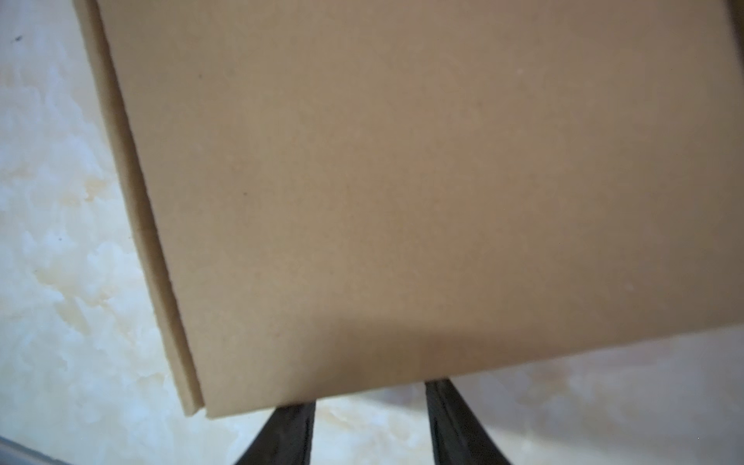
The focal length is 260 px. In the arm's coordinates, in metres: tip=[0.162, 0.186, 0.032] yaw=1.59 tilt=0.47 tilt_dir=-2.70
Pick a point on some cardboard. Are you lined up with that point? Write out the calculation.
Cardboard: pixel (445, 188)
Going straight down, the gripper lands at: (378, 349)
Error right in the picture ≈ 0.025 m
Error up in the picture ≈ 0.063 m
Picture right, in the arm's axes = (cos(yaw), sin(yaw)) = (cos(1.59), sin(1.59)) = (-0.019, 1.000)
Picture up, in the arm's axes = (-sin(yaw), cos(yaw)) = (-1.000, -0.019)
Move = error right × picture right + error up × picture up = 0.025 × (-0.019, 1.000) + 0.063 × (-1.000, -0.019) = (-0.063, 0.024) m
New position = tip + move = (0.162, 0.186) + (-0.063, 0.024) = (0.099, 0.210) m
Length of the move = √((-0.063)² + 0.024²) = 0.067 m
Lined up (within 0.02 m)? 0.067 ≥ 0.02, so no
